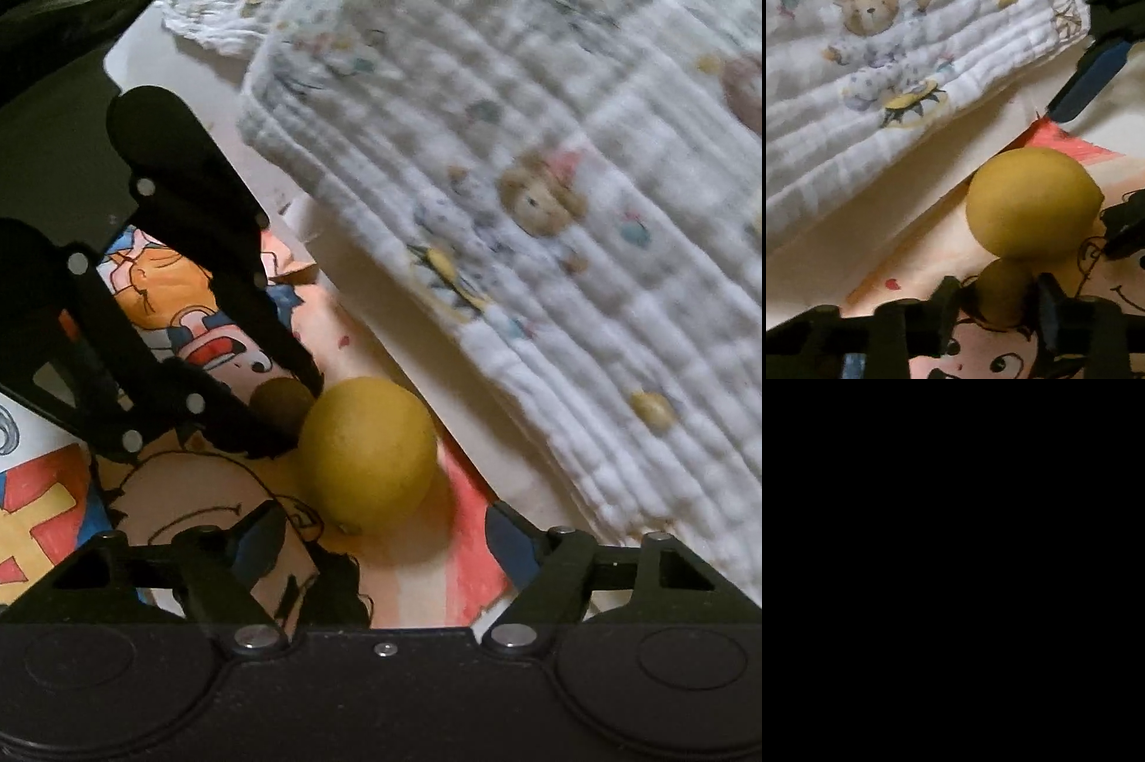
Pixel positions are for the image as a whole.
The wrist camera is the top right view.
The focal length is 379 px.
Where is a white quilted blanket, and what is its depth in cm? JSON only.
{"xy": [814, 17], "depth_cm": 10.9}
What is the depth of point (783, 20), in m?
0.099
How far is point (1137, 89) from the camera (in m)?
0.287
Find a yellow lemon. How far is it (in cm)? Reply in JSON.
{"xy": [1034, 201], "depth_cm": 15.6}
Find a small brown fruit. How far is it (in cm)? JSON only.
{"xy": [1001, 293], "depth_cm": 15.3}
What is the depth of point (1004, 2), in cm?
17.7
